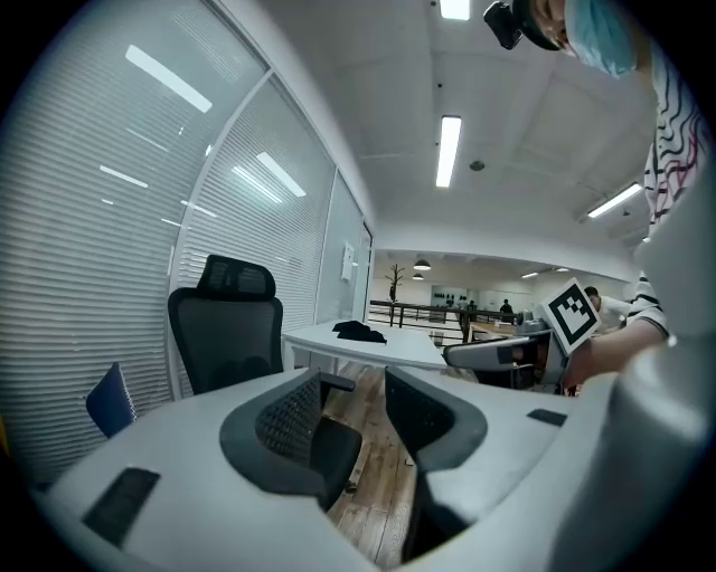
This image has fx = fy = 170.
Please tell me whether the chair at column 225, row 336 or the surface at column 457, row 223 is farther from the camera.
the surface at column 457, row 223
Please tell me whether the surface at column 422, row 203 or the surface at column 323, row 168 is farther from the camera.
the surface at column 422, row 203
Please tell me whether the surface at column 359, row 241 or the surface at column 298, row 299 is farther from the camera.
the surface at column 359, row 241
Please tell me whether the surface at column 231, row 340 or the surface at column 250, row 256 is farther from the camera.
the surface at column 250, row 256
